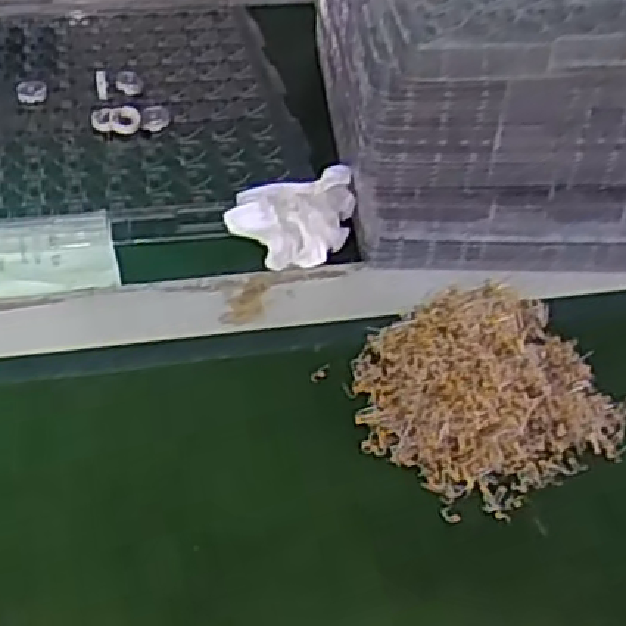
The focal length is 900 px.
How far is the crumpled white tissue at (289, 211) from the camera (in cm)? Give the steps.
Edges: (229, 232), (355, 197)
Physical size ≈ 8.3 cm
Apparent size = √((355 - 229)² + (232 - 197)²) = 131 px
Distance from the camera = focal length × physical size / apparent size = 900 × 8.3 / 131 = 57.0 cm
